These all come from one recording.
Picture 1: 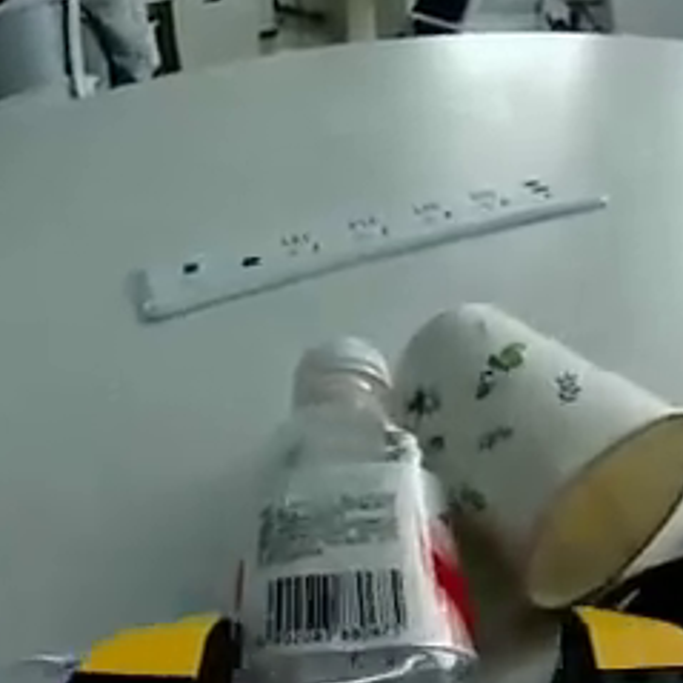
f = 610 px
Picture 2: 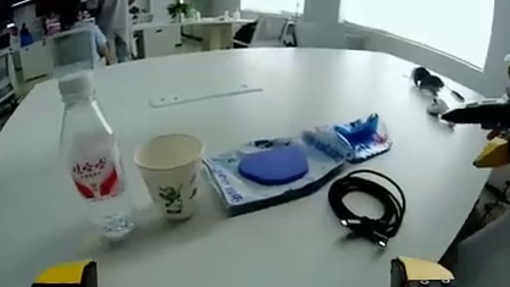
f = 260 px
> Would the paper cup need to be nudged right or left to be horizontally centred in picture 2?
right
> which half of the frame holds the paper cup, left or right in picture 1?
right
